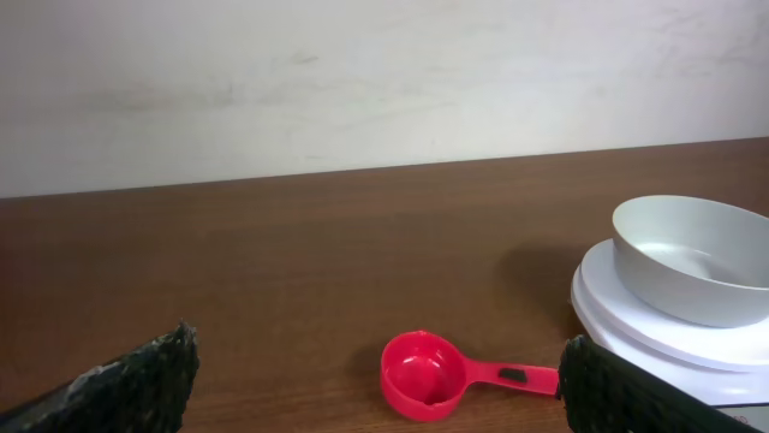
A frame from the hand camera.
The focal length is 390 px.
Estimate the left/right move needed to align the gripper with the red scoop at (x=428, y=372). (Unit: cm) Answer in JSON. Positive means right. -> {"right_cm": 3.2}
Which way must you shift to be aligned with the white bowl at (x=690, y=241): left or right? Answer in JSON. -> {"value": "right"}
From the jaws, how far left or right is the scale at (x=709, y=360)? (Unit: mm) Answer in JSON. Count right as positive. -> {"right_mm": 210}
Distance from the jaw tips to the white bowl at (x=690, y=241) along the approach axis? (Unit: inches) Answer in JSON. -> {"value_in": 8.5}
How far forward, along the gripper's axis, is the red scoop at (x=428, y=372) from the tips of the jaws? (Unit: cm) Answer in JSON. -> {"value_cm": 13.3}
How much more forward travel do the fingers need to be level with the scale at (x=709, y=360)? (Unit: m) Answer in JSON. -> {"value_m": 0.113}
